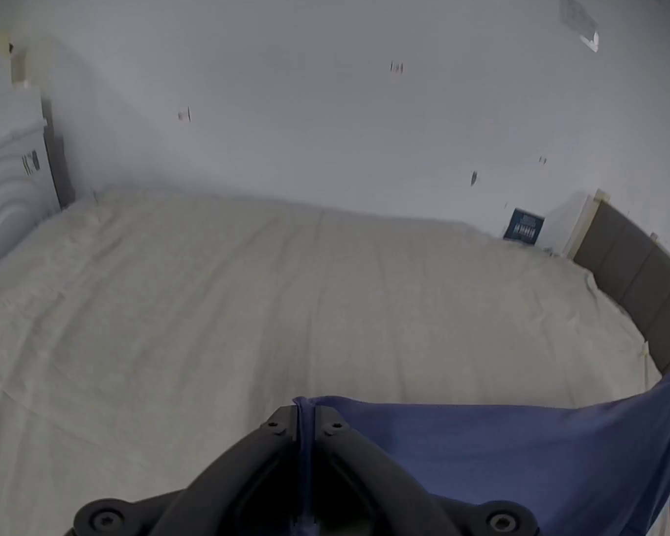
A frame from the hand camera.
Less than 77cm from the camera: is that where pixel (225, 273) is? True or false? true
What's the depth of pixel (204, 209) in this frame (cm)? 72.3cm
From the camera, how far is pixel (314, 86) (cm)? 70.7cm
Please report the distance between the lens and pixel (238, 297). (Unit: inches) 18.0in
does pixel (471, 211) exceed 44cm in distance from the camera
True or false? true
